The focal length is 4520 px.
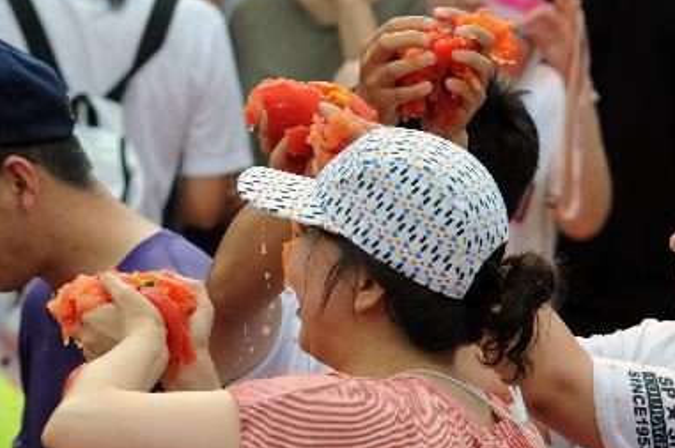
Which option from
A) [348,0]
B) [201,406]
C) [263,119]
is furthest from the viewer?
[348,0]

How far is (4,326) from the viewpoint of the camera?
11800 mm

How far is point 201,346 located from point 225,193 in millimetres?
5303

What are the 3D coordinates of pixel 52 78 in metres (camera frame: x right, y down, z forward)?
(-0.53, -0.27, 8.44)

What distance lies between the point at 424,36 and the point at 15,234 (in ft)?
3.26

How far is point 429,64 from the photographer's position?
7.57 metres

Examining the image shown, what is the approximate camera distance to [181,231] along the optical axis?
12.5 m

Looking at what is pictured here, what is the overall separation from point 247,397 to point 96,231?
2202mm

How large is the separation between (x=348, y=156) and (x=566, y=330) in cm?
71

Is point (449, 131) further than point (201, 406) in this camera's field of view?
Yes

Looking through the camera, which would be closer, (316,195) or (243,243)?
(316,195)

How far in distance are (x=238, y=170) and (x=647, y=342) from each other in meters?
4.17

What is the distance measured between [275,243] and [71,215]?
59cm

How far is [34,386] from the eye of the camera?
829cm

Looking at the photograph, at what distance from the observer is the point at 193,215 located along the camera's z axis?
1219cm

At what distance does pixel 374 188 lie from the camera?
21.0 ft

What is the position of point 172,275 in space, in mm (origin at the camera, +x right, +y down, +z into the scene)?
(-254, 79, 6960)

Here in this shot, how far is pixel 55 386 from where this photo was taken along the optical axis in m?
8.14

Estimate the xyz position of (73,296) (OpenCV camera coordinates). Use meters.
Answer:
(-0.39, 0.11, 6.76)

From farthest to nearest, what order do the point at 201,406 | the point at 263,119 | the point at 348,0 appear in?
1. the point at 348,0
2. the point at 263,119
3. the point at 201,406

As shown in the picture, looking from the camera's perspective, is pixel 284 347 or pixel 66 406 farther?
pixel 284 347

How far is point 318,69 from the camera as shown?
40.5 ft

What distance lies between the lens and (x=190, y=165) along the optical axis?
1208cm
